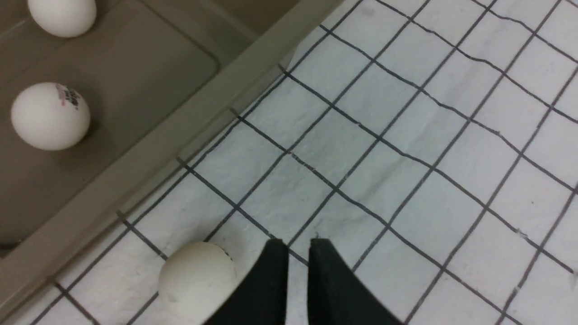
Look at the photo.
The range from the camera to the spot at (194,67) is 0.281 meters.
In this image, the depth of the spot at (45,271) is roughly 0.146 meters.
Seen from the camera, of the spot at (372,88) and the spot at (358,264) the further one is the spot at (372,88).
In camera coordinates, the spot at (166,256) has a depth of 0.235 meters.
